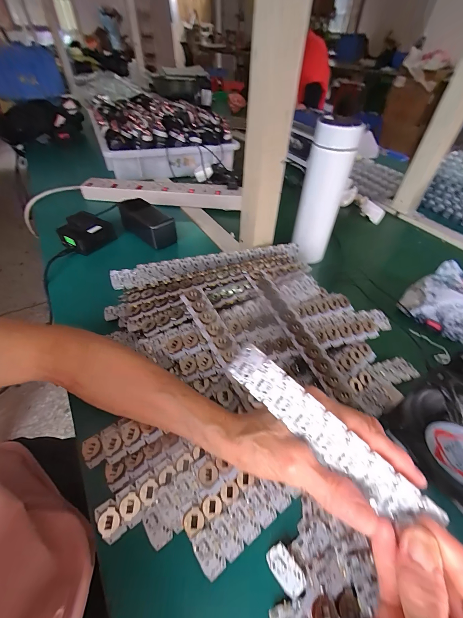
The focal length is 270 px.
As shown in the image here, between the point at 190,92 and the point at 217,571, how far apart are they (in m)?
1.77

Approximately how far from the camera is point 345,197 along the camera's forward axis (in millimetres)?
680

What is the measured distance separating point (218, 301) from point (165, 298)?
0.07 m

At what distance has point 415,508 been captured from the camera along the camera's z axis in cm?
17.0

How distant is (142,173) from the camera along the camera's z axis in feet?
2.33

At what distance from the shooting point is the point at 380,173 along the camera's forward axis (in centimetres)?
81.2

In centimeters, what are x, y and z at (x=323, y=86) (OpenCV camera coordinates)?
(52.7, -126.9, 153.5)

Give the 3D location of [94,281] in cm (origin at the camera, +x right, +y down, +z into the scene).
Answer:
(-26.0, -5.2, 51.2)

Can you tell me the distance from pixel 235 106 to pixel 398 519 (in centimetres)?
177.8

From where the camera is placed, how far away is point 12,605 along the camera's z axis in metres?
0.25

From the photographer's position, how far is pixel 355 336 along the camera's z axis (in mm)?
344

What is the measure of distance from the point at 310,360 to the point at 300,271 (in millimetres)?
144

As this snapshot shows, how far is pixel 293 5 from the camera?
0.952 ft

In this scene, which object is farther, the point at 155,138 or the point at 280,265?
the point at 155,138

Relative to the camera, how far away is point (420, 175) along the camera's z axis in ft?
2.03

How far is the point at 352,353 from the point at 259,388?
0.608ft

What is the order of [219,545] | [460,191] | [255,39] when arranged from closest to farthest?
[219,545], [255,39], [460,191]

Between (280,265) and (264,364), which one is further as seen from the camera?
(280,265)

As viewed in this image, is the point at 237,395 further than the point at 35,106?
No

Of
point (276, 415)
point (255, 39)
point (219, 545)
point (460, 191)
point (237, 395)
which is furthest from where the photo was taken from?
point (460, 191)

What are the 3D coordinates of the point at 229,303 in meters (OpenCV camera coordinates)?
(-0.003, -0.007, 0.358)

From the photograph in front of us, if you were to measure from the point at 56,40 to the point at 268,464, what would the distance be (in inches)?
86.85

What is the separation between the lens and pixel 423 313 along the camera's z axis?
1.328ft
